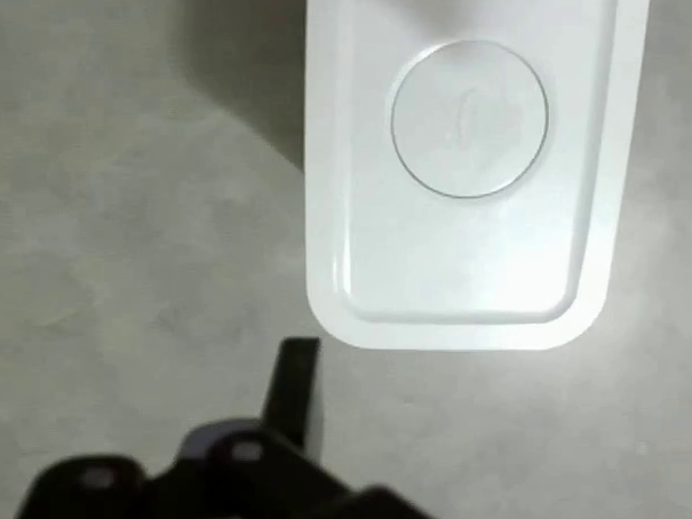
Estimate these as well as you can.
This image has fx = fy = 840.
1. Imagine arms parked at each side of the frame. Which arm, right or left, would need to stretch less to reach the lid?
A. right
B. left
A.
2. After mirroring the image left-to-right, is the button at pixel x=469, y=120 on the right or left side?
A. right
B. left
B.
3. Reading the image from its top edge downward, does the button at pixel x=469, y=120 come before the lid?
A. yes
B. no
A.
